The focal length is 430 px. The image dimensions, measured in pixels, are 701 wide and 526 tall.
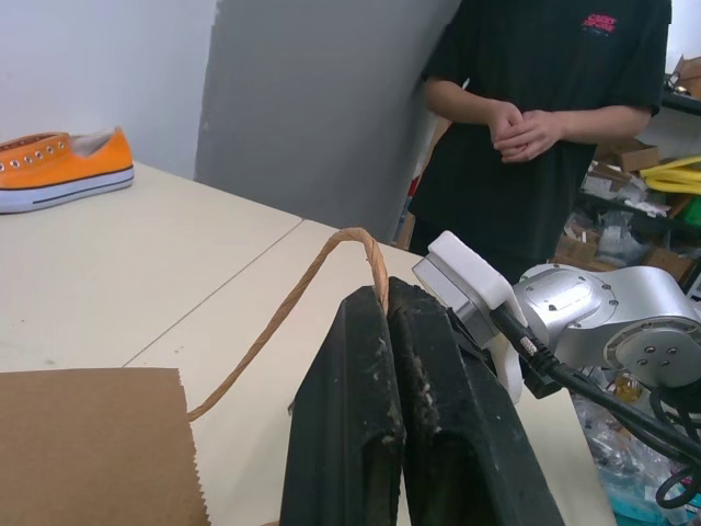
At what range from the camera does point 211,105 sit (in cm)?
92.7

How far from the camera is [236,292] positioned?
0.450 metres

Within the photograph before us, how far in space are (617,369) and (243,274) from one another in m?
0.365

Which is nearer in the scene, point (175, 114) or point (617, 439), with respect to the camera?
point (175, 114)

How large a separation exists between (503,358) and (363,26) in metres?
0.857

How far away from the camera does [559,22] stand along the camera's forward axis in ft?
2.762

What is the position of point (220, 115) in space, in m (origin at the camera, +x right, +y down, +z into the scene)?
(-0.289, -0.325, 0.936)

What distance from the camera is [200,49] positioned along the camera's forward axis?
0.854 meters

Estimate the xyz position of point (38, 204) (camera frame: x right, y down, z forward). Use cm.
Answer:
(-35.9, -6.9, 48.5)

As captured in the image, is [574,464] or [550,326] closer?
[550,326]

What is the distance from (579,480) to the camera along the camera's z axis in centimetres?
33.1

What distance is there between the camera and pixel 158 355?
33.7 centimetres

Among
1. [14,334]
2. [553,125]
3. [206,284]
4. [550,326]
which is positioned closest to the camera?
[550,326]

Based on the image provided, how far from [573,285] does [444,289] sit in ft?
0.414

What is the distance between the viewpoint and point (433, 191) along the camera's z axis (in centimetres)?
100.3

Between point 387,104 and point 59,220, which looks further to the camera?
point 387,104

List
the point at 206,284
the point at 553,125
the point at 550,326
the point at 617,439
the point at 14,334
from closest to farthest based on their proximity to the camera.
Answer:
1. the point at 550,326
2. the point at 14,334
3. the point at 206,284
4. the point at 553,125
5. the point at 617,439

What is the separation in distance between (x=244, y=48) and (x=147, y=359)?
30.00 inches

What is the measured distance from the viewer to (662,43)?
846mm

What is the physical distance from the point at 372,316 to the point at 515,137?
0.847m

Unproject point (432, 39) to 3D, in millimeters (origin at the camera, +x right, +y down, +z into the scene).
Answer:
(167, -477, 909)

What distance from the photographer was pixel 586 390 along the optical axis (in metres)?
0.177
